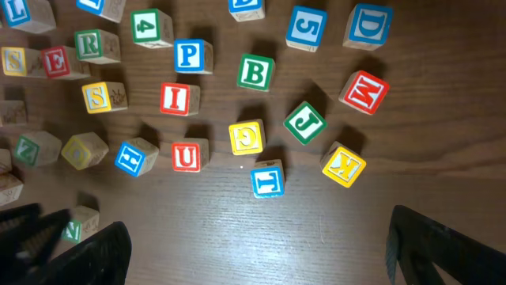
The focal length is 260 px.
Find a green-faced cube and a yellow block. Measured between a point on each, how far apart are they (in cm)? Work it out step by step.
Green-faced cube: at (257, 68), depth ≈ 23.8 cm
Yellow block: at (345, 166), depth ≈ 23.9 cm
Gap in the image plane ≈ 12.3 cm
Depth gap = 23.9 − 23.8 = 0.1 cm
Straight-line distance = √(gap in the image plane² + depth gap²) = √(12.3² + 0.1²) = 12.3 cm
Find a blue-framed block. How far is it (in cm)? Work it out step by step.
Location: (319, 13)
Edge pixels: (290, 22), (323, 30)
Apparent span = √((323 − 290)² + (30 − 22)²) = 34 px
Physical span ≈ 3.0 cm
Distance = focal length × physical span / apparent span = 260 × 3.0 / 34 = 22.9 cm
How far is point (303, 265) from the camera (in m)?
0.297
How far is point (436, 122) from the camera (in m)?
0.248
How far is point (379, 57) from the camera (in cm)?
24.6
